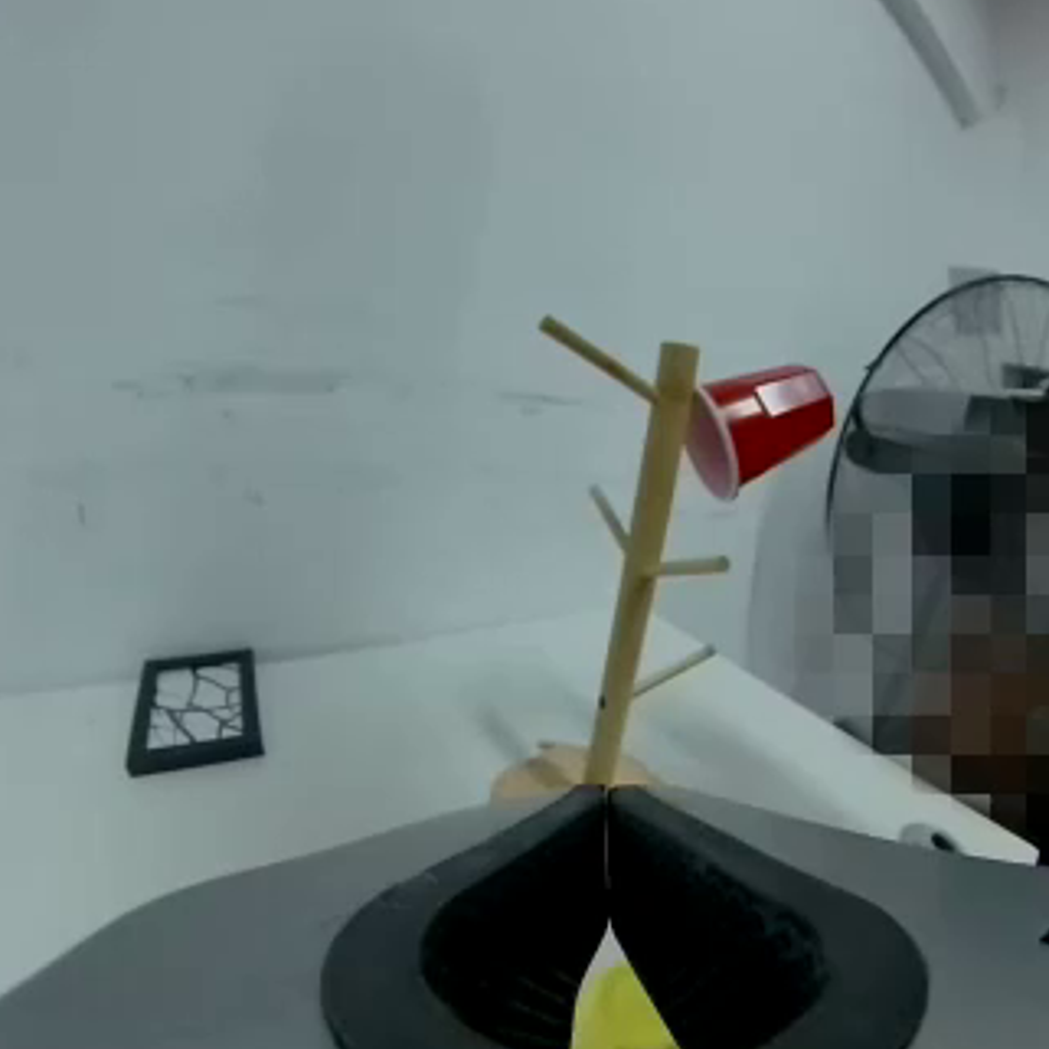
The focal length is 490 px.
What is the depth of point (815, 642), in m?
1.25
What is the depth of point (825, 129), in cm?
67.9
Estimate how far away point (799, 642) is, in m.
1.19
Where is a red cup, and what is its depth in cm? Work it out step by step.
Pixel: (759, 419)
Edge pixels: (730, 381), (784, 463)
Apparent span = √((784 − 730)² + (463 − 381)²) = 98 px
Physical span ≈ 5.4 cm
Depth = focal length × physical span / apparent span = 490 × 5.4 / 98 = 27.0 cm
